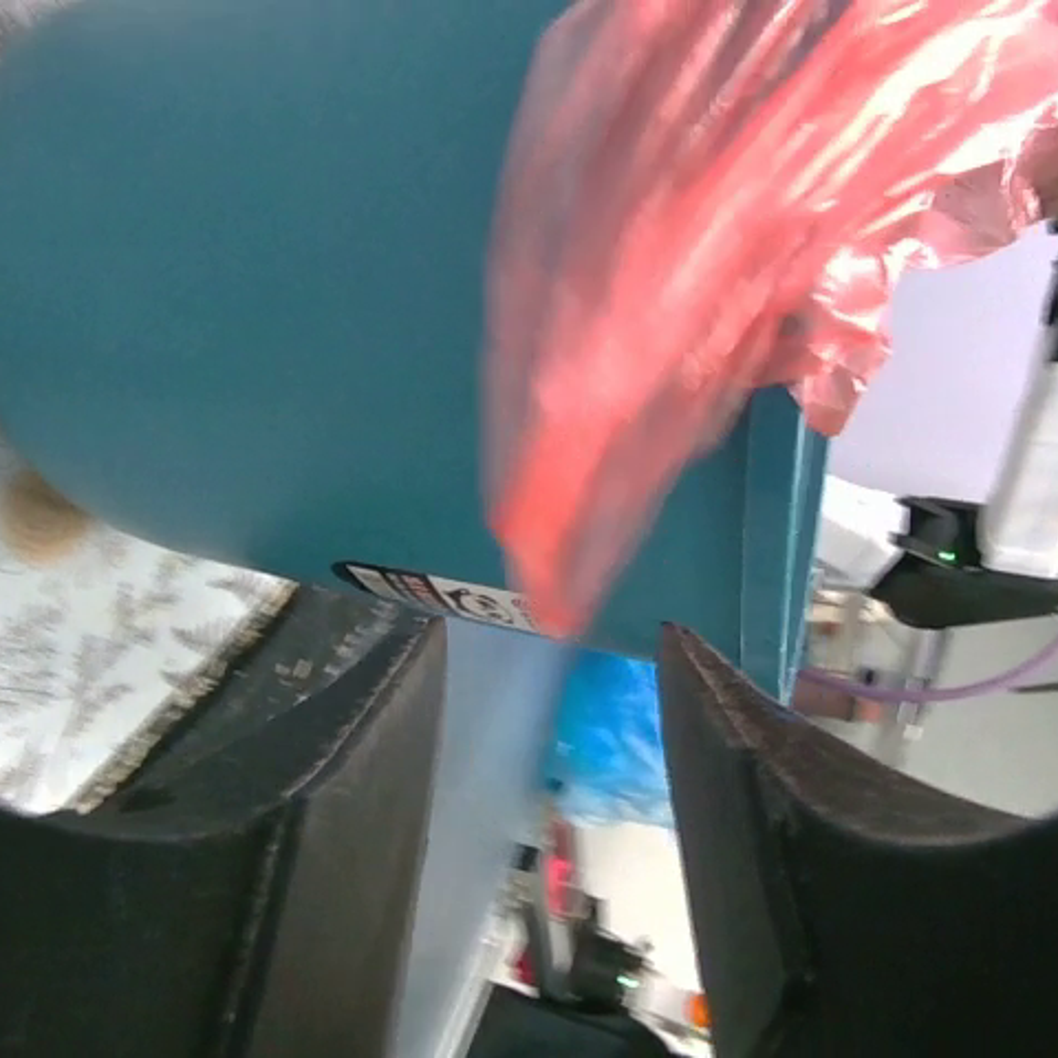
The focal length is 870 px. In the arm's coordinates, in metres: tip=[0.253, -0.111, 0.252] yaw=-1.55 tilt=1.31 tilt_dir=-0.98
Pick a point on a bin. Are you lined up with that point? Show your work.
Bin: pixel (206, 298)
Where the gripper would land if lowered vertically: left of the image
Error right in the image ≈ 0.048 m
Error up in the image ≈ 0.052 m
Image right, in the arm's axes = (cos(yaw), sin(yaw)) = (cos(-1.55), sin(-1.55)) = (0.021, -1.000)
Image up, in the arm's axes = (-sin(yaw), cos(yaw)) = (1.000, 0.021)
Move = error right × image right + error up × image up = 0.048 × (0.021, -1.000) + 0.052 × (1.000, 0.021) = (0.053, -0.047) m
Goal = tip + move = (0.253, -0.111) + (0.053, -0.047) = (0.306, -0.158) m
Distance to move = √(0.053² + (-0.047)²) = 0.071 m
Lined up (within 0.02 m)? 0.071 ≥ 0.02, so no
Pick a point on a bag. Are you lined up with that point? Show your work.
Bag: pixel (735, 170)
Where the gripper would land if lowered vertically: left of the image
Error right in the image ≈ 0.029 m
Error up in the image ≈ 0.076 m
Image right, in the arm's axes = (cos(yaw), sin(yaw)) = (cos(-1.55), sin(-1.55)) = (0.021, -1.000)
Image up, in the arm's axes = (-sin(yaw), cos(yaw)) = (1.000, 0.021)
Move = error right × image right + error up × image up = 0.029 × (0.021, -1.000) + 0.076 × (1.000, 0.021) = (0.077, -0.027) m
Goal = tip + move = (0.253, -0.111) + (0.077, -0.027) = (0.330, -0.138) m
Distance to move = √(0.077² + (-0.027)²) = 0.082 m
Lined up (within 0.02 m)? 0.082 ≥ 0.02, so no
